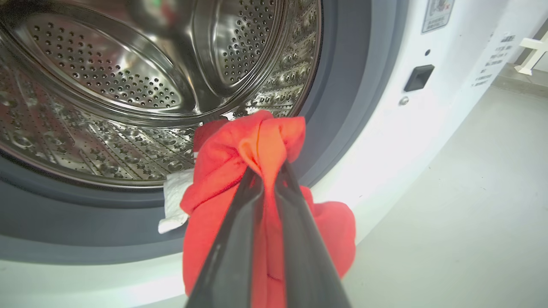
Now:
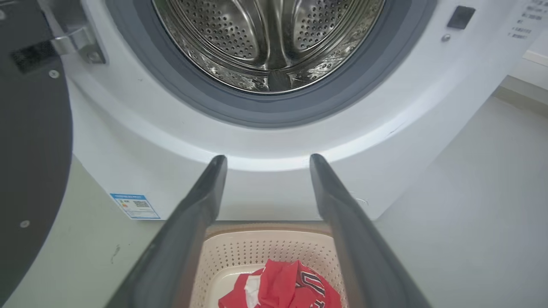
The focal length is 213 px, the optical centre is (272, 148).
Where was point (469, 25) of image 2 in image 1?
[428, 83]
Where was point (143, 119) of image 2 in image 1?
[42, 290]
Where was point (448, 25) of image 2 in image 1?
[406, 89]
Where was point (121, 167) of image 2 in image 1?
out of view
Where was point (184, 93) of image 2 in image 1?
[86, 252]
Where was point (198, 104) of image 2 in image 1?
[112, 253]
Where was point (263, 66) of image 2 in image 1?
[195, 110]
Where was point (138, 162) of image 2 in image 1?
out of view
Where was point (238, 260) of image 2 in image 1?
out of view
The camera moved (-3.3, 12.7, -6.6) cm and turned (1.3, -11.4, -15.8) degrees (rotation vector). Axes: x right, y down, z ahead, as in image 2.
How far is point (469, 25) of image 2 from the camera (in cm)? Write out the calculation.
In image 1: (428, 83)
Lens distortion: too large to triangulate
Depth ≈ 22.5 cm
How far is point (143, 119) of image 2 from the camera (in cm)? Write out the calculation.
In image 1: (42, 290)
Lens distortion: too large to triangulate
Depth ≈ 30.5 cm
